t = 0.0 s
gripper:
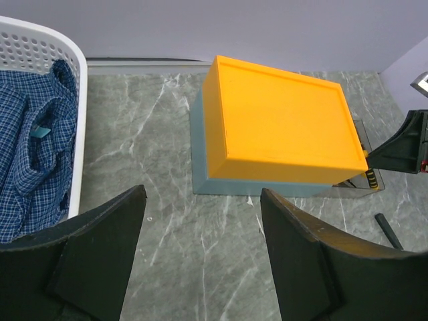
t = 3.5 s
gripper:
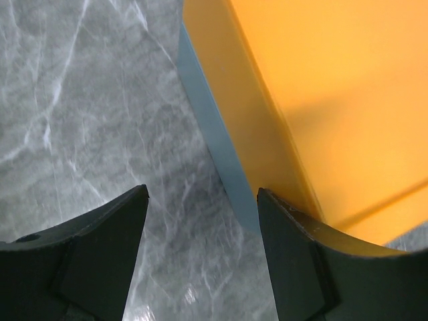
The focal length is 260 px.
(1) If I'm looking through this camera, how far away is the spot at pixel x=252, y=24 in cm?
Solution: 11.7
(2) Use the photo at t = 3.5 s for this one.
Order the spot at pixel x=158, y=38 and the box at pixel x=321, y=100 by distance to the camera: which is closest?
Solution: box at pixel x=321, y=100
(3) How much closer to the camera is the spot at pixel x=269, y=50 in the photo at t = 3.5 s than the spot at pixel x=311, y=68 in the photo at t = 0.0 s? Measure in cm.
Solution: 57.7
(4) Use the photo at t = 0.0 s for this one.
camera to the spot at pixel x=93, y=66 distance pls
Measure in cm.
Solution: 48.9
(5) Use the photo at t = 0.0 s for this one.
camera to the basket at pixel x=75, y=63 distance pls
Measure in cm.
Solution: 37.1
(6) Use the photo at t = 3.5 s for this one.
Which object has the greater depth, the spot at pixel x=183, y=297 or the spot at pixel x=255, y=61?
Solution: spot at pixel x=183, y=297
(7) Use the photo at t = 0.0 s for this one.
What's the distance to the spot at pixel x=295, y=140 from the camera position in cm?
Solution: 35.9
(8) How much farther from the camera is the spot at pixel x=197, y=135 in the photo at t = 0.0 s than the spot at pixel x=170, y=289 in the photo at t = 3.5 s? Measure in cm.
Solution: 20.9
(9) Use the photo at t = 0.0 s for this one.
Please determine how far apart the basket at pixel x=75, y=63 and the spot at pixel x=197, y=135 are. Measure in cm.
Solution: 20.6
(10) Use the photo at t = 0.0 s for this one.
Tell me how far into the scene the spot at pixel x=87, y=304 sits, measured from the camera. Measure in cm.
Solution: 8.3
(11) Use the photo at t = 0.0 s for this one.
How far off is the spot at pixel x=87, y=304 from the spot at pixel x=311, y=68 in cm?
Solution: 74.4
